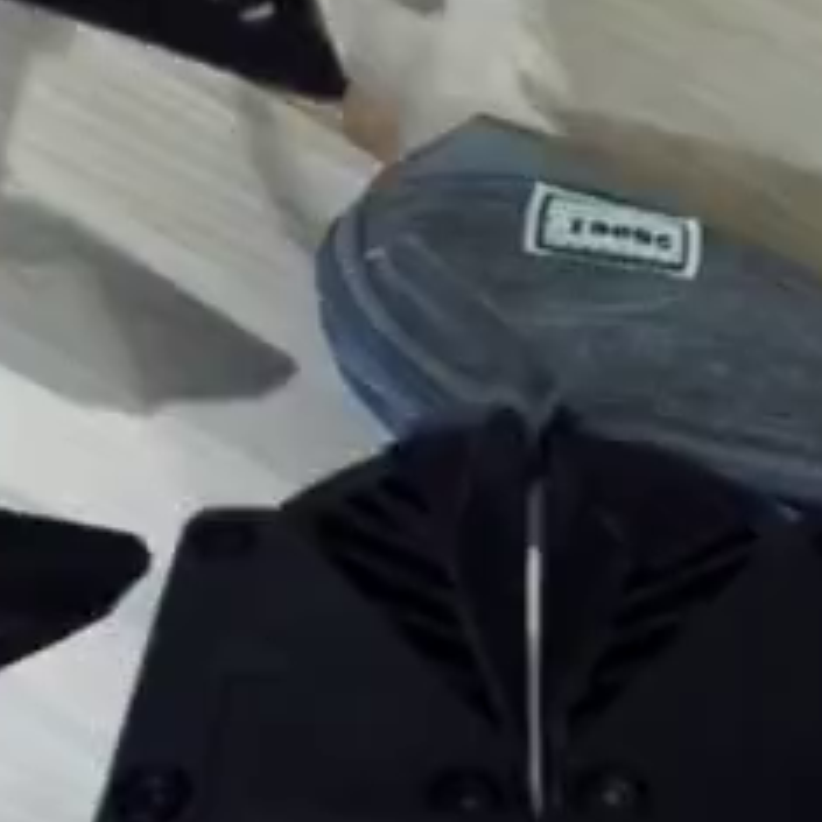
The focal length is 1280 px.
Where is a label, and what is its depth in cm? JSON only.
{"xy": [592, 229], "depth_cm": 27.3}
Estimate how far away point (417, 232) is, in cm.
26.6
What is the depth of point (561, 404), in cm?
23.2
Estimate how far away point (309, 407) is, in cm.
34.0
